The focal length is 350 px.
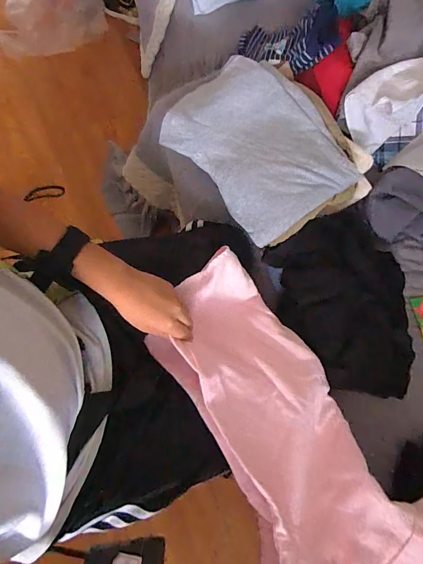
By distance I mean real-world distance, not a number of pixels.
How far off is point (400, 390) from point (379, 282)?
140 mm

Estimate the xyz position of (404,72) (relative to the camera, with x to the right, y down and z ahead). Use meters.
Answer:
(0.294, -0.322, 0.509)

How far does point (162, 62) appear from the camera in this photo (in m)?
0.863

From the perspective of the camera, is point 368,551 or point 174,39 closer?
point 368,551

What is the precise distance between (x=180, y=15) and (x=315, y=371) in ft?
2.670

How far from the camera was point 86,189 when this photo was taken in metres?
0.985

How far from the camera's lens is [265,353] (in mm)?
463

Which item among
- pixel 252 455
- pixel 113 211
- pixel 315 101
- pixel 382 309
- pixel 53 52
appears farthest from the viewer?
pixel 53 52

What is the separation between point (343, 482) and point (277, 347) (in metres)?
0.156

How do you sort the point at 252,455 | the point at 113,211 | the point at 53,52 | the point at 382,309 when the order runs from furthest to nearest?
the point at 53,52, the point at 113,211, the point at 382,309, the point at 252,455

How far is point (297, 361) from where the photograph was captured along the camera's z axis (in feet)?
1.515

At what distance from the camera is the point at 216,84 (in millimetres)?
532

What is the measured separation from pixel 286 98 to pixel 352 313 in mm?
330

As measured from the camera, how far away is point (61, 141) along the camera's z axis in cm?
101.9

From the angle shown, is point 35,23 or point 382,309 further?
point 35,23

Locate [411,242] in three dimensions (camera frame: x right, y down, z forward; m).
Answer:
(0.309, -0.066, 0.555)

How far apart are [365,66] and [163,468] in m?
0.630

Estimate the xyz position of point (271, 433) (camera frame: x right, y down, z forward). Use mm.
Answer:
(66, 165, 423)

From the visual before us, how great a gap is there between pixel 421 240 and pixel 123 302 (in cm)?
46.0

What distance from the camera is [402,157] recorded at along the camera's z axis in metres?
0.542

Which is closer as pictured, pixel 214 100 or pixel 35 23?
pixel 214 100

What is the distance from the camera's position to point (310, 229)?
49.8cm

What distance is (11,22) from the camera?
1043 millimetres
